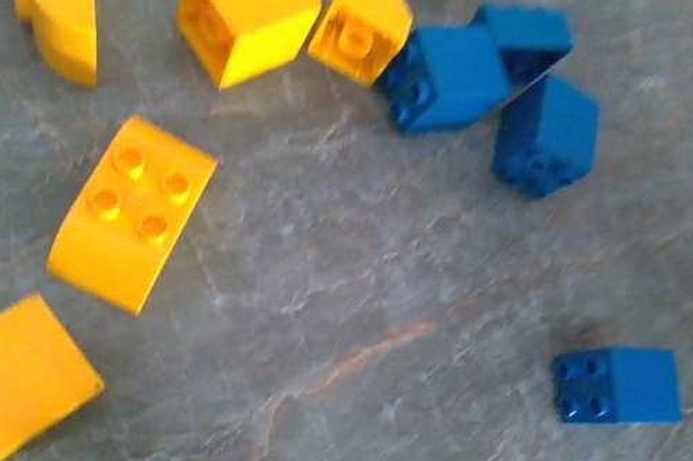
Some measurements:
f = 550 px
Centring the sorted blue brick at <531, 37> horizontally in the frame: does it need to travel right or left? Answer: left
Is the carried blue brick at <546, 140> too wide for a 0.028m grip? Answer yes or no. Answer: yes
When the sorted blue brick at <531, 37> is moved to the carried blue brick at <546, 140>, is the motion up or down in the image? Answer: down
